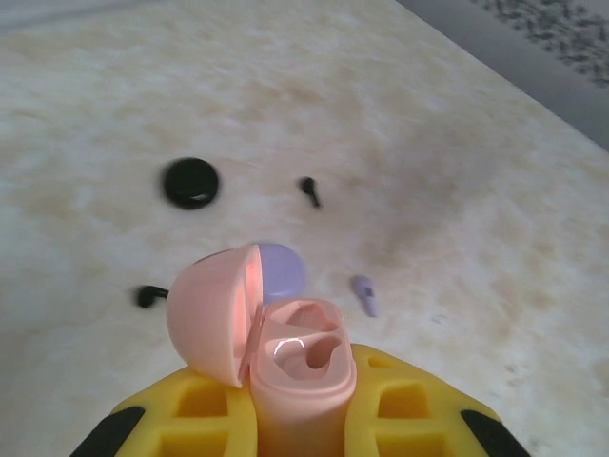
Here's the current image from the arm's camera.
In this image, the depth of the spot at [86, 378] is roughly 232 mm.
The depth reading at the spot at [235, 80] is 420 mm.
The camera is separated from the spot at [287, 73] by 450 mm.
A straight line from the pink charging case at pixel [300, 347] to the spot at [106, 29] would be 467 mm long.
